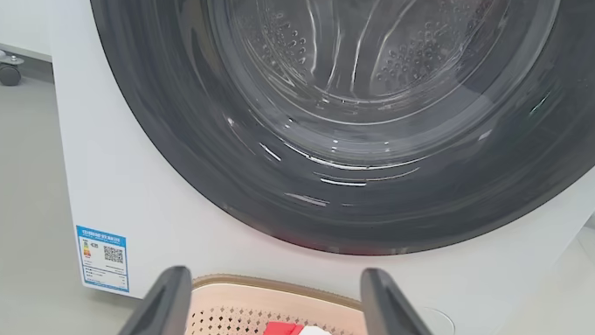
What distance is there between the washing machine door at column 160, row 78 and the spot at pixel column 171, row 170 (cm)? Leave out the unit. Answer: 11.0
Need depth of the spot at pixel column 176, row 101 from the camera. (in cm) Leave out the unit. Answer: 42.5
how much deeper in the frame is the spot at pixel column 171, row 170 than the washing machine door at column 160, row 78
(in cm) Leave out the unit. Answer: 6.7
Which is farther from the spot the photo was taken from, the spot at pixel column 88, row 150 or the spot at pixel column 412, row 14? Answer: spot at pixel column 88, row 150
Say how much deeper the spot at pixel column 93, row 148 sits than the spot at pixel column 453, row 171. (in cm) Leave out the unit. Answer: 6.7
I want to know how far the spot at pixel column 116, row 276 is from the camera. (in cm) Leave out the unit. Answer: 56.3
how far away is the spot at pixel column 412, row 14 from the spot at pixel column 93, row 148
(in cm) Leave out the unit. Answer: 36.2
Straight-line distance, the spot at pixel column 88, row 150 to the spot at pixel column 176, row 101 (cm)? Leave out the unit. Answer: 14.2
